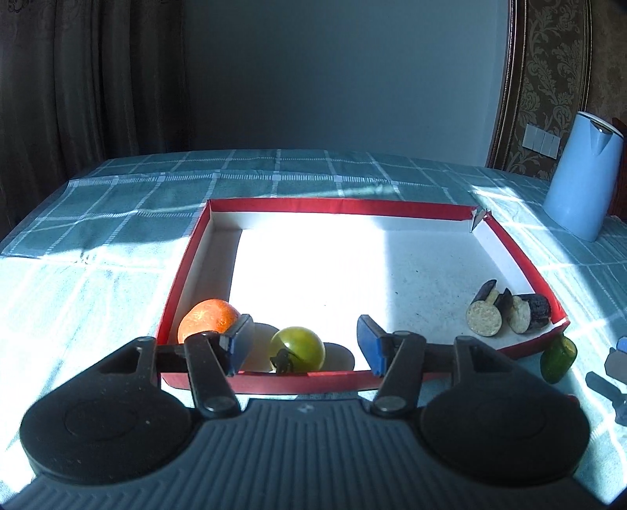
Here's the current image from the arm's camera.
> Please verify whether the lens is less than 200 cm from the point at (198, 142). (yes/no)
Yes
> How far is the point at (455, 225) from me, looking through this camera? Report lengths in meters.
0.320
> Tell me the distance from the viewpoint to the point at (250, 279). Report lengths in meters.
0.240
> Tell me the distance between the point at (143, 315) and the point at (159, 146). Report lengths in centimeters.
100.7
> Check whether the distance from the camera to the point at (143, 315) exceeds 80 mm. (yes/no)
Yes
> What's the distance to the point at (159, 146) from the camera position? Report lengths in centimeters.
98.2
